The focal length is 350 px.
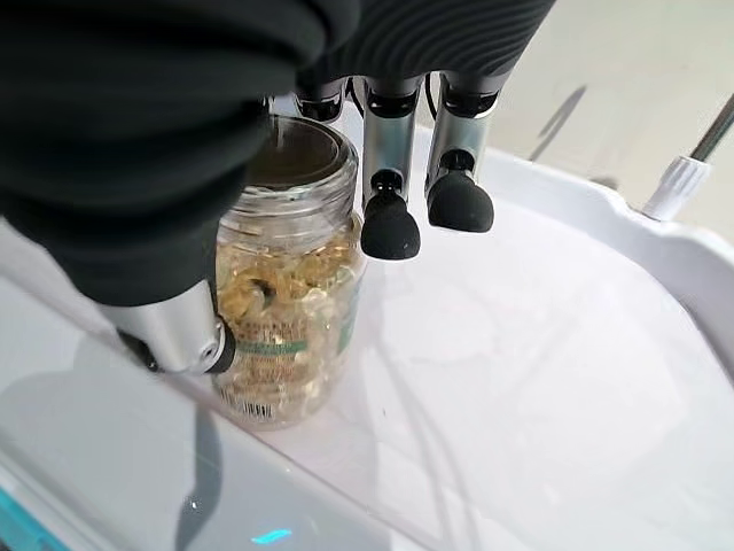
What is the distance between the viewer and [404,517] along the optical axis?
12.1 cm

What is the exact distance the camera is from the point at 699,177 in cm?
32.5

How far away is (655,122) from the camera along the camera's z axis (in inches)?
20.14

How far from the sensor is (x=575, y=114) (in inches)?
21.88

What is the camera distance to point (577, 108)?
0.550 m

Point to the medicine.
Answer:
(284, 311)

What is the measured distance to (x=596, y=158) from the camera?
568 mm

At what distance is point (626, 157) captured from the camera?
547mm
